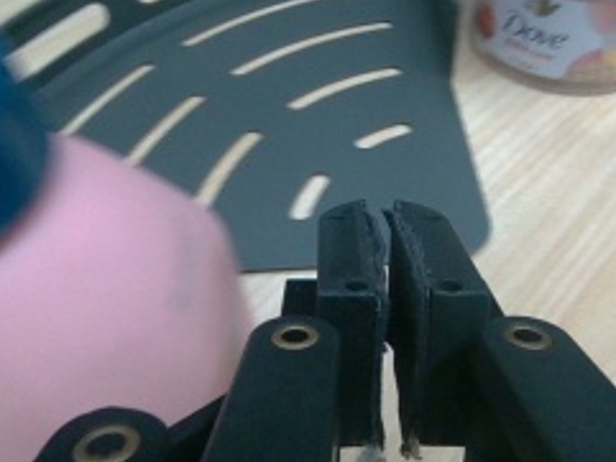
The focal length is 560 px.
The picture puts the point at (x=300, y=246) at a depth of 20.6 cm.
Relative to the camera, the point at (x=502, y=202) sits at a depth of 21.2 cm.
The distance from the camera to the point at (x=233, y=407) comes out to 6.1 cm.
